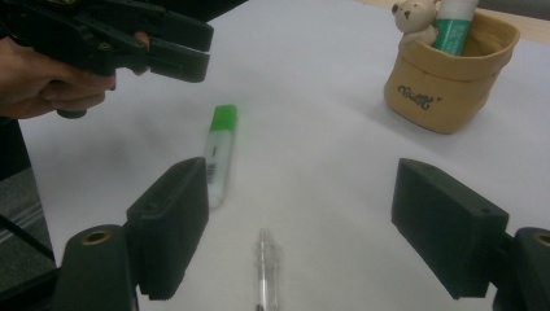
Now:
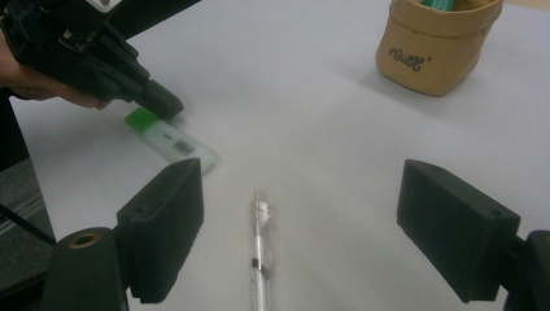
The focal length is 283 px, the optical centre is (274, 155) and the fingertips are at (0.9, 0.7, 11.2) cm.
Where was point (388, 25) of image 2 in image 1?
[397, 62]
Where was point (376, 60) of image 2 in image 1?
[385, 93]
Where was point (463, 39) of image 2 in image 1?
[473, 83]
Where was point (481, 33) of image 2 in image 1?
[492, 77]
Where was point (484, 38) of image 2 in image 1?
[494, 81]
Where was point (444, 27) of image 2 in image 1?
[454, 71]
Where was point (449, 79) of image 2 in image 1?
[457, 119]
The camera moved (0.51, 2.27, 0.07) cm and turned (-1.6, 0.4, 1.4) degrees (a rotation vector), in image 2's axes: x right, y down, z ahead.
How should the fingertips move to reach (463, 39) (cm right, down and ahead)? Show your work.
Same point in image 1: (473, 83)
Lens distortion: small
Corrected for the turn = (473, 83) rotated by (1.6, -0.4, -1.4) degrees = (470, 70)
Shift in y = 70 - 39 = 31 px
Pixels from centre = 70 - 155 = -85 px
Depth = (focal length * move down - pixels from centre * move ahead) / shift = (283 * 2.27 - (-85) * 0.07) / 31 = (642.41 - (-5.95)) / 31 = 648.36 / 31 = 20.9 cm
Right of the camera: about 14.1 cm
Down from the camera: about -8.7 cm
From the fingertips = (right, down, depth) - fingertips = (14.1, -8.7, 20.9) - (0.9, 0.7, 11.2) = (13.2, -9.4, 9.7) cm
Would closing now pinch that exact spot? no
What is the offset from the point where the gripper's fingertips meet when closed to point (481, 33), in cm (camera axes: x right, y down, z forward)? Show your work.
Same point in image 1: (492, 77)
Lens distortion: small
Corrected for the turn = (492, 77) rotated by (1.6, -0.4, -1.4) degrees = (489, 64)
Shift in y = 64 - 33 = 31 px
Pixels from centre = 64 - 155 = -91 px
Depth = (focal length * move down - pixels from centre * move ahead) / shift = (283 * 2.27 - (-91) * 0.07) / 31 = (642.41 - (-6.37)) / 31 = 648.78 / 31 = 20.9 cm
Right of the camera: about 15.5 cm
Down from the camera: about -9.2 cm
From the fingertips = (right, down, depth) - fingertips = (15.5, -9.2, 20.9) - (0.9, 0.7, 11.2) = (14.6, -9.9, 9.7) cm
Would closing now pinch that exact spot? no
